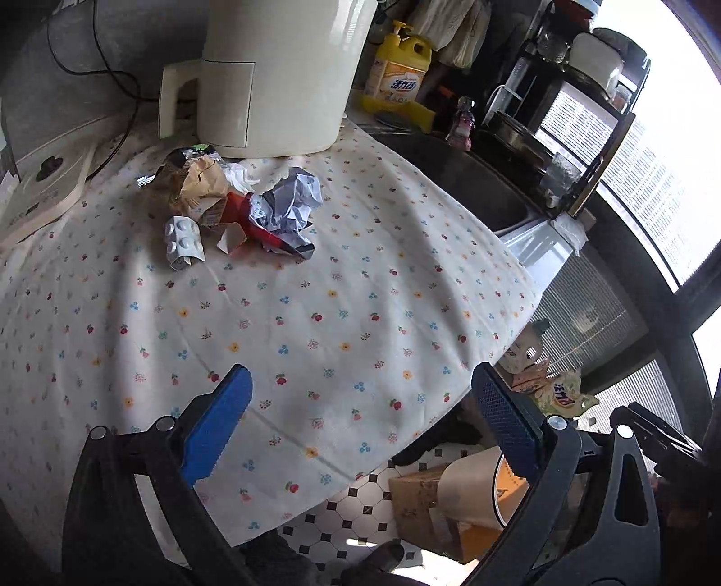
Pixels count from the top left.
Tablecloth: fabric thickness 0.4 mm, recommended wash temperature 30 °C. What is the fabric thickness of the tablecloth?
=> The tablecloth's fabric is 0.4 mm thick.
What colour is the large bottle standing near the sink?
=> Yellow
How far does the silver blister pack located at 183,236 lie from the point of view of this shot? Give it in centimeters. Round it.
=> ~19 cm
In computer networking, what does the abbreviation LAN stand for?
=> LAN stands for local area network.
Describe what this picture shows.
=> A two-fingered gripper reaches over a table with a small-patterned cloth, where crumpled rubbish lies in front of a pale appliance, with a sink, a rack and a bright window to the right.
